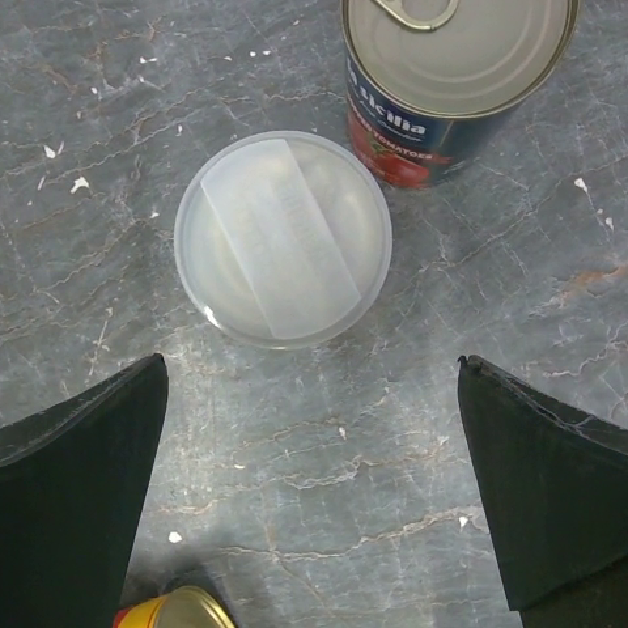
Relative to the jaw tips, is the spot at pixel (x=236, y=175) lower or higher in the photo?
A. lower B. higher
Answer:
B. higher
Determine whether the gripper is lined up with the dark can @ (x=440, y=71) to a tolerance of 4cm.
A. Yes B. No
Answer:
B. No
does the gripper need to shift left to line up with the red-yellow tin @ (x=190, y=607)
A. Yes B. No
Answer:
A. Yes
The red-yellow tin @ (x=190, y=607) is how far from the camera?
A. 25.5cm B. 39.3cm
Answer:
A. 25.5cm
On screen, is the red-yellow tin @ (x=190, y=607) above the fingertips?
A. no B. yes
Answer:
A. no
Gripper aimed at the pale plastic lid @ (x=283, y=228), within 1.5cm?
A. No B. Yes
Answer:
A. No
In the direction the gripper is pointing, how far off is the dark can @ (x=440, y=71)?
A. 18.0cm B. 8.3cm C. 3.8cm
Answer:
B. 8.3cm
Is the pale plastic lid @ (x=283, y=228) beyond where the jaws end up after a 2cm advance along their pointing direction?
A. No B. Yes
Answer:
B. Yes
